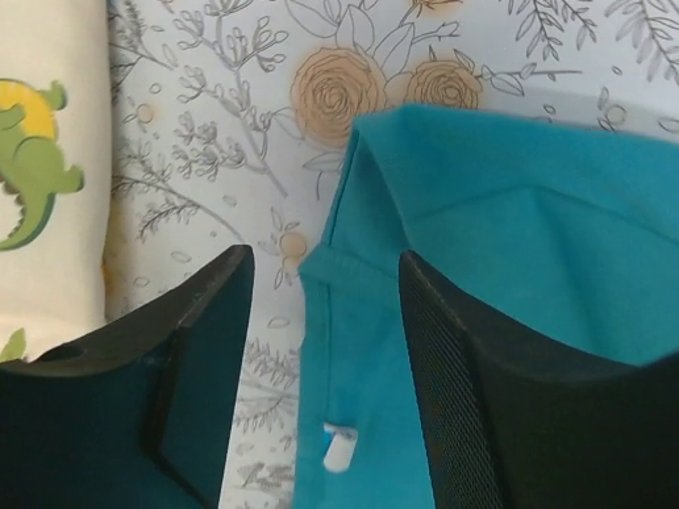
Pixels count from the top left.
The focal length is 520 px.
Q: Horizontal position check: is the bare floral table cloth at pixel 279,12 right or left of the teal cloth at pixel 613,242 in the image?
A: Left.
Q: Looking at the frame, which way is the bare floral table cloth at pixel 279,12 from the teal cloth at pixel 613,242, up or down?
A: Up.
Q: Moving forward 1.9 in, would the gripper's fingertips stop short of the bare floral table cloth at pixel 279,12? Yes or no?
A: Yes.
